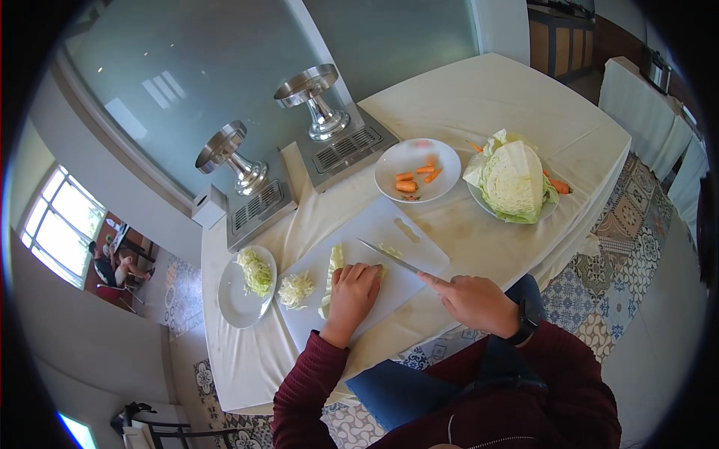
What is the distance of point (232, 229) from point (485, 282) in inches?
26.38

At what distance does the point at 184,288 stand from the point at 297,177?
2.226 metres

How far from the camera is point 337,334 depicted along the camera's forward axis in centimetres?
35.4

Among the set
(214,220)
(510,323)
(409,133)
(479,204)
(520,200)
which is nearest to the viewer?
(510,323)

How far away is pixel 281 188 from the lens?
0.637m

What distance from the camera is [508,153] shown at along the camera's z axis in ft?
1.135

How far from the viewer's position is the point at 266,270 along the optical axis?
524mm

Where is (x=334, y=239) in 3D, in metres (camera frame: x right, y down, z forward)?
(-0.064, 0.020, 0.517)

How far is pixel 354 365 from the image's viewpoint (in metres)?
0.378

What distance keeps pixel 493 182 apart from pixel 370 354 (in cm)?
39.6

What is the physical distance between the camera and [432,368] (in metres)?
0.529

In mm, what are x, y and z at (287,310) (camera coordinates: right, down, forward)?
(-166, 176, 468)

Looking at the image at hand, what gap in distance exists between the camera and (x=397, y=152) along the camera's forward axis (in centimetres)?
56.1

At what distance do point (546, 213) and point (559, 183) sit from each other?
7.9cm

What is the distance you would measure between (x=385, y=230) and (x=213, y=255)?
62.6 centimetres

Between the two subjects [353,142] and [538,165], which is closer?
[538,165]

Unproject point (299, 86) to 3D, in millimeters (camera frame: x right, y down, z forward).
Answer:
(-206, -463, 614)

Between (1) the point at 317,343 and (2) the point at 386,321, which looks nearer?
(1) the point at 317,343

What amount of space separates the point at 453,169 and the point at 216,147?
0.740 metres

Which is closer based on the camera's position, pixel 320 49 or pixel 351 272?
pixel 351 272

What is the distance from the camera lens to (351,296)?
36.9 cm

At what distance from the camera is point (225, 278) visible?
1.867ft

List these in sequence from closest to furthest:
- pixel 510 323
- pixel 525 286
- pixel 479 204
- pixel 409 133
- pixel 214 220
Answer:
1. pixel 510 323
2. pixel 479 204
3. pixel 525 286
4. pixel 409 133
5. pixel 214 220
